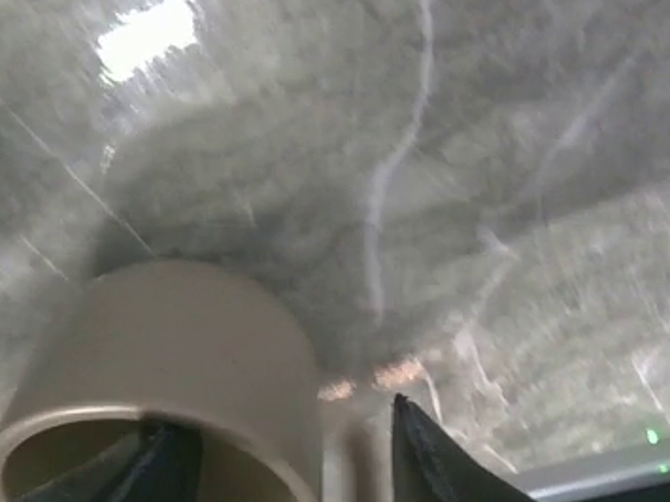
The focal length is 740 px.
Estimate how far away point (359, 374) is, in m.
0.196
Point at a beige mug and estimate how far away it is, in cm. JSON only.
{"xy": [176, 340], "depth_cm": 14.5}
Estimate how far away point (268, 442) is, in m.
0.139
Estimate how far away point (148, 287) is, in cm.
15.8
